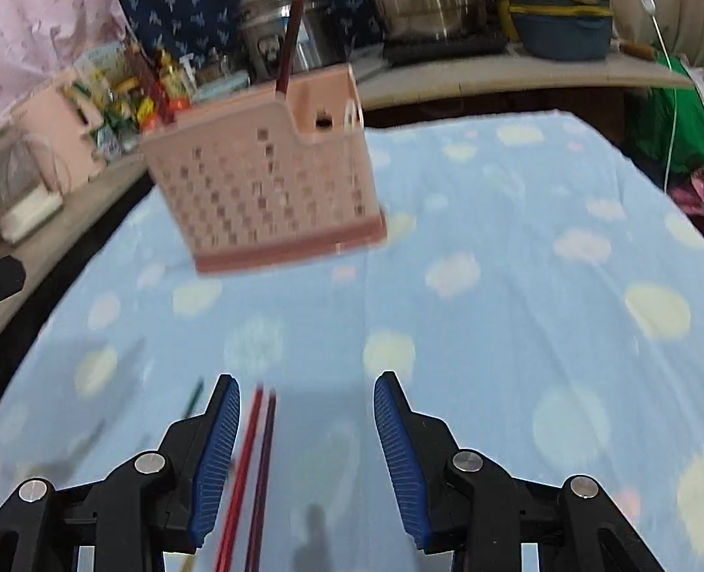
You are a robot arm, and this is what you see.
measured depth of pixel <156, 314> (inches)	13.2
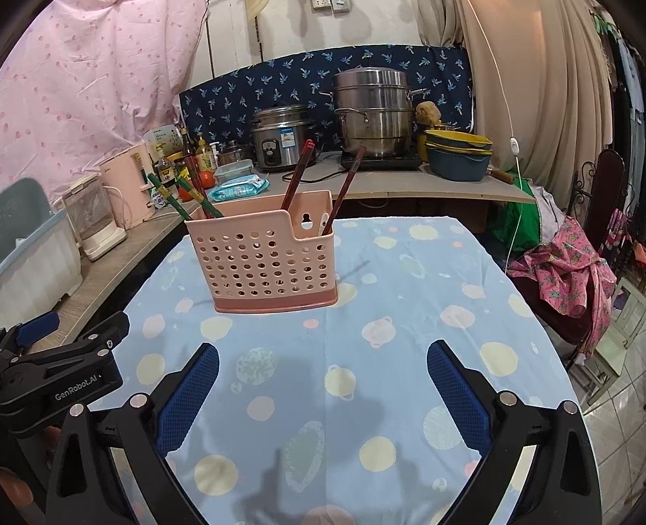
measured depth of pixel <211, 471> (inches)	6.6
